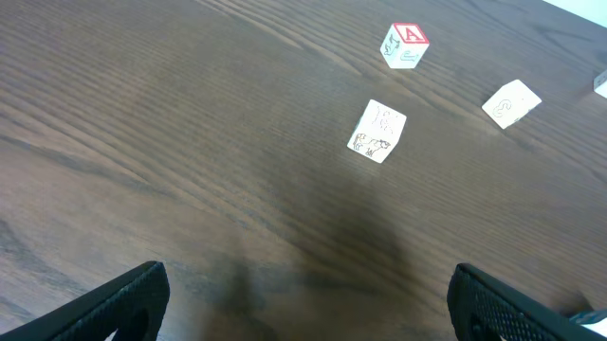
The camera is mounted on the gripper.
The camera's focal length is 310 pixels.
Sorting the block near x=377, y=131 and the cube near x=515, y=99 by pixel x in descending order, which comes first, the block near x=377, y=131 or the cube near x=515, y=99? the cube
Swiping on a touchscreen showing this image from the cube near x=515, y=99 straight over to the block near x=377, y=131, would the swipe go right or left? left
